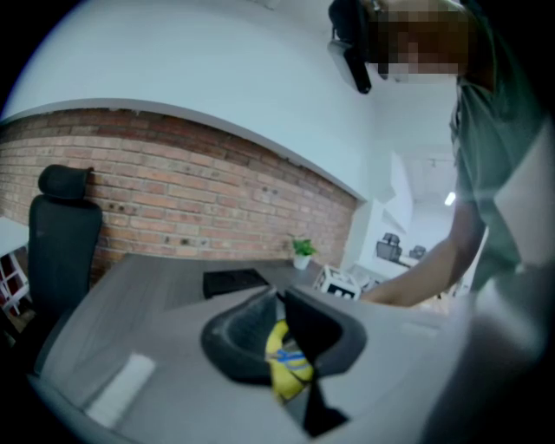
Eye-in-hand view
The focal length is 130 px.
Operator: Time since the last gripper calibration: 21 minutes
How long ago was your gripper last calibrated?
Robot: It was last calibrated 21 minutes ago.
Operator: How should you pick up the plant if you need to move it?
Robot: Gently, by its pot, keeping it upright.
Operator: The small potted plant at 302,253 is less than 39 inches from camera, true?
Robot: Yes
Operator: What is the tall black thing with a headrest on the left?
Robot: An office chair.
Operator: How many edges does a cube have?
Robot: Twelve edges.
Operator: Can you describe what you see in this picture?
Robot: An office with a brick wall, where a person in a green shirt stands by a grey desk with a few items on it, and a black high-backed chair is on the left.
